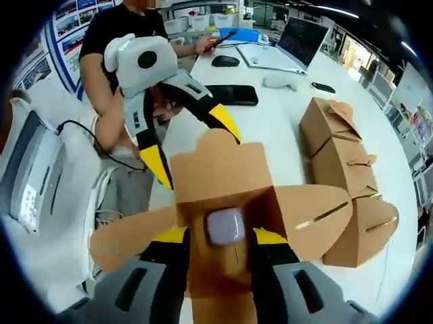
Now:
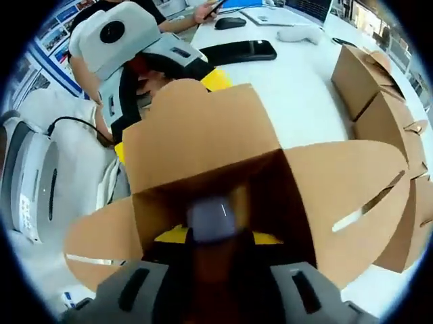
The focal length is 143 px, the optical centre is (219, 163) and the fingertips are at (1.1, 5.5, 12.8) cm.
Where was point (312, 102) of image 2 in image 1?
[279, 144]
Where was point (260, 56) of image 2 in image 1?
[244, 102]
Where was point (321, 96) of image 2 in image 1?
[288, 138]
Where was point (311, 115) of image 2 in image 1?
[277, 154]
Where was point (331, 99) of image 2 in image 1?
[295, 141]
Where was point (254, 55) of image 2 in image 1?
[239, 101]
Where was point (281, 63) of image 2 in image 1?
[261, 108]
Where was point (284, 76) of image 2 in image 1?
[261, 121]
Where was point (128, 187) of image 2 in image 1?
[120, 197]
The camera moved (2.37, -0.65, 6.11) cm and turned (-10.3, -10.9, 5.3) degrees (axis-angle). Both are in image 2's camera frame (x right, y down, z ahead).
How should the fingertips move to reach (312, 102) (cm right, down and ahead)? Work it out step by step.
Match in image 1: (279, 144)
Lens distortion: too large to triangulate
Estimated depth ≈ 15.7 cm
Right of the camera ≈ 13.2 cm
Down from the camera ≈ -8.7 cm
Offset = (right, down, depth) − fingertips = (13.2, -8.7, 15.7) − (1.1, 5.5, 12.8) = (12.1, -14.2, 2.9) cm
Between the fingers? no
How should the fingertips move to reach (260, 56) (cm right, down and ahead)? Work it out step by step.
Match in image 1: (244, 102)
Lens distortion: too large to triangulate
Estimated depth ≈ 19.5 cm
Right of the camera ≈ 7.4 cm
Down from the camera ≈ -19.2 cm
Offset = (right, down, depth) − fingertips = (7.4, -19.2, 19.5) − (1.1, 5.5, 12.8) = (6.3, -24.7, 6.7) cm
Between the fingers? no
